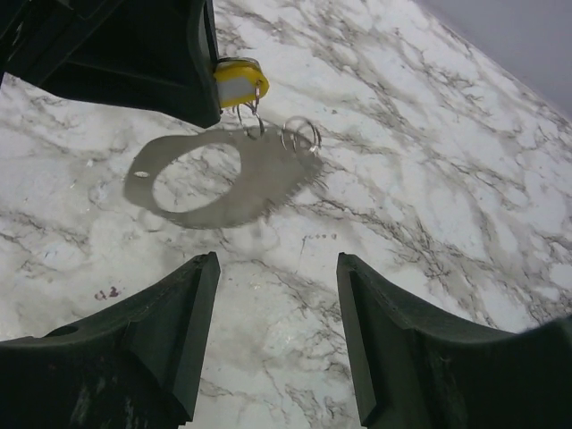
How far is the spot at pixel x=16, y=63 from where the picture was taken? Use inches.
around 4.2in

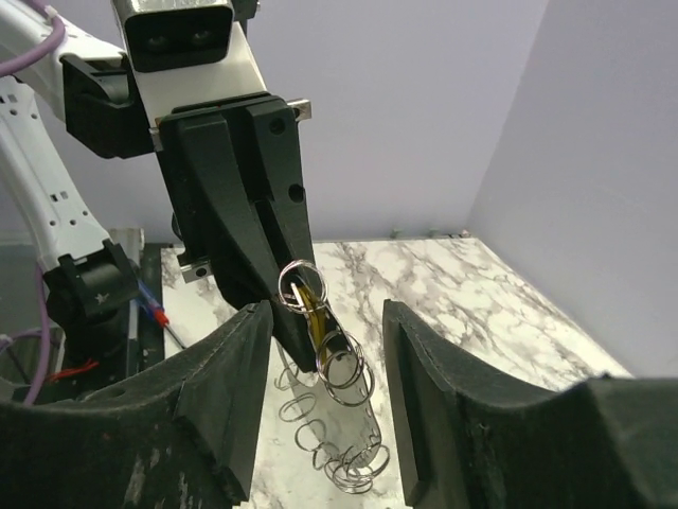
How far is the spot at pixel x=284, y=492 from where the picture was taken? Use inches.
around 16.7in

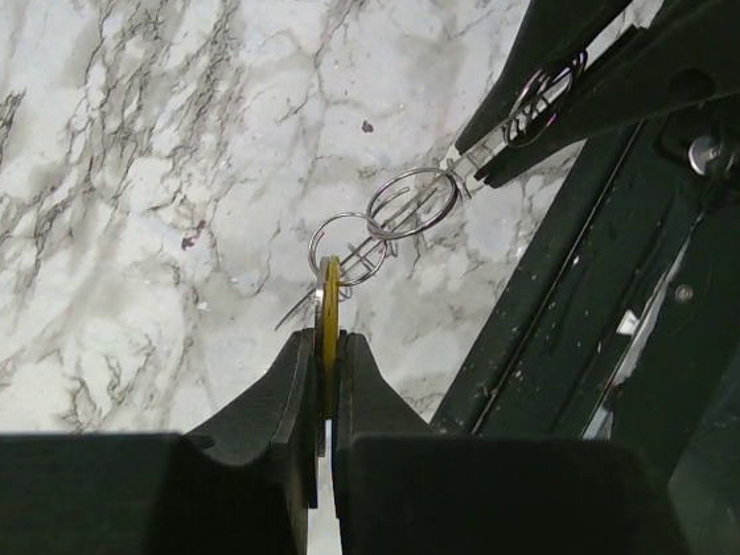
How far is the spot at pixel x=650, y=201 from where the picture was taken? Use inches.
around 14.4in

